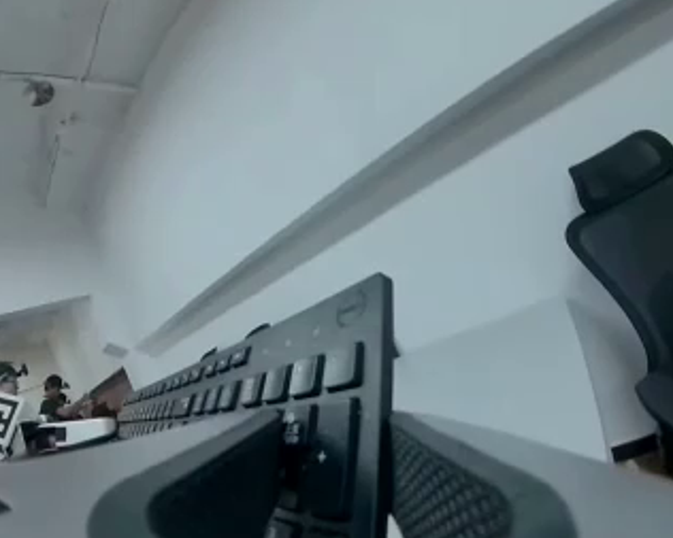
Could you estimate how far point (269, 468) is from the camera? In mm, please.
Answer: Its depth is about 100 millimetres.
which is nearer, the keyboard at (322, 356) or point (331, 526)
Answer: Point (331, 526) is the nearer one.
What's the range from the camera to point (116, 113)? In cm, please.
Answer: 104.8 centimetres or so.
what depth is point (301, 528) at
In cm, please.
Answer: Somewhere near 9.4 centimetres.
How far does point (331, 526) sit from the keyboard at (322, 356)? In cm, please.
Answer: Estimated: 5.9 centimetres.
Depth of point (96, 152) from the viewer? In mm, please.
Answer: Roughly 1204 millimetres from the viewpoint.
